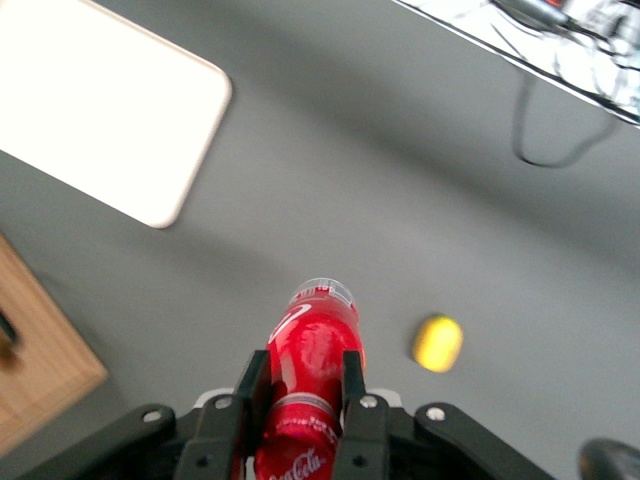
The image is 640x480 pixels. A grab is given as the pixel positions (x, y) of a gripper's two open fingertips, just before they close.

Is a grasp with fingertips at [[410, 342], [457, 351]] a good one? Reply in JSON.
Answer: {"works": true}

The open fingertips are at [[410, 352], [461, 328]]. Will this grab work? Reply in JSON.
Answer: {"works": true}

